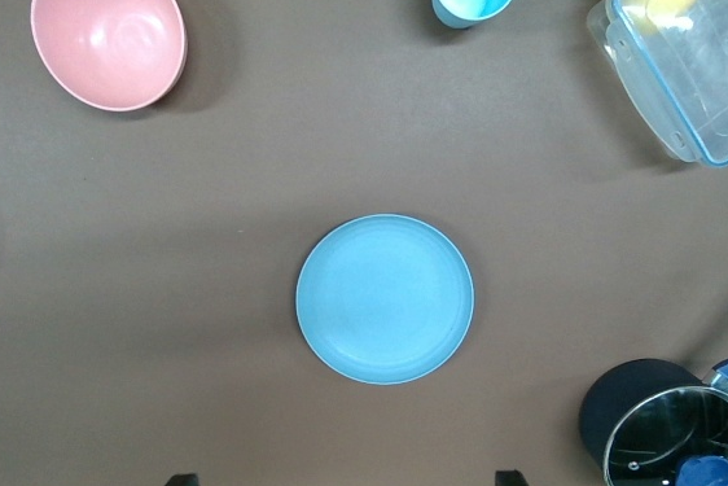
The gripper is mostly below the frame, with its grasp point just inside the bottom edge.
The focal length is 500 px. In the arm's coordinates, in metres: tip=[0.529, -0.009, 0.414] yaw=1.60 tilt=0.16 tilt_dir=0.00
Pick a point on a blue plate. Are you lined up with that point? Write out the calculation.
Blue plate: pixel (384, 290)
Going straight down, the gripper lands at: (370, 248)
Offset right in the image ≈ 0.016 m
Offset up in the image ≈ -0.049 m
Image right, in the arm's axes = (cos(yaw), sin(yaw)) = (cos(1.60), sin(1.60)) = (-0.029, 1.000)
Image up, in the arm's axes = (-sin(yaw), cos(yaw)) = (-1.000, -0.029)
Move = offset right × image right + offset up × image up = 0.016 × (-0.029, 1.000) + (-0.049) × (-1.000, -0.029) = (0.049, 0.017) m
Goal = tip + move = (0.529, -0.009) + (0.049, 0.017) = (0.578, 0.008) m
Distance to move = √(0.049² + 0.017²) = 0.052 m
Lined up (within 0.02 m)? 0.052 ≥ 0.02, so no
